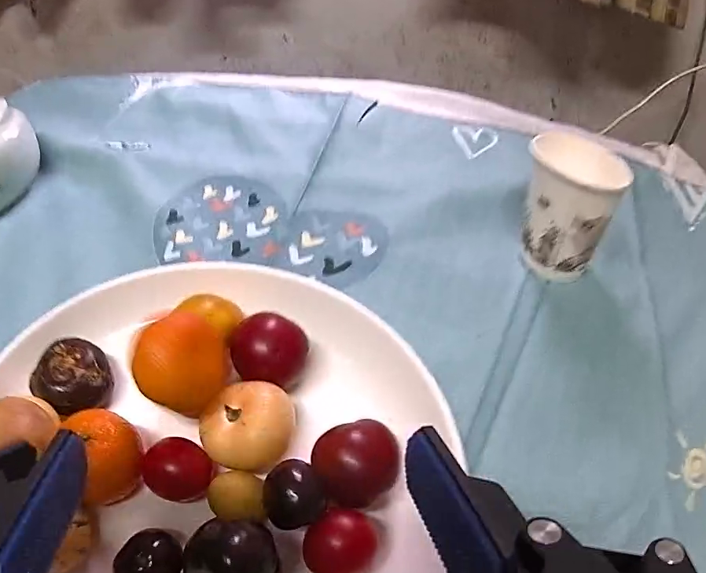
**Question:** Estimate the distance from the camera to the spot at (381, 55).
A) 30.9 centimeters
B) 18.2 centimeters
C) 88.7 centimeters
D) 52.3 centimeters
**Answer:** C) 88.7 centimeters

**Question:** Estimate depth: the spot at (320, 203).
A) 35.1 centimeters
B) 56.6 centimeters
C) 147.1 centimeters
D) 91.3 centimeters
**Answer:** A) 35.1 centimeters

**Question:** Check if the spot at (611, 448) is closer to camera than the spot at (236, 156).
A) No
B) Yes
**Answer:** B) Yes

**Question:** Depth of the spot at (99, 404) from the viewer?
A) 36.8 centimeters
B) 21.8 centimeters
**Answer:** B) 21.8 centimeters

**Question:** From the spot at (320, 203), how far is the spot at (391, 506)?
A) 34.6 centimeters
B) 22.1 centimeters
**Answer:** B) 22.1 centimeters

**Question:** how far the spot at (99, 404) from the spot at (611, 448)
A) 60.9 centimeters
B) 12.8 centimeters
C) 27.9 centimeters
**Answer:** C) 27.9 centimeters

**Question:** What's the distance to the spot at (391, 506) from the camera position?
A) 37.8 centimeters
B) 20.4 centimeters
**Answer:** B) 20.4 centimeters

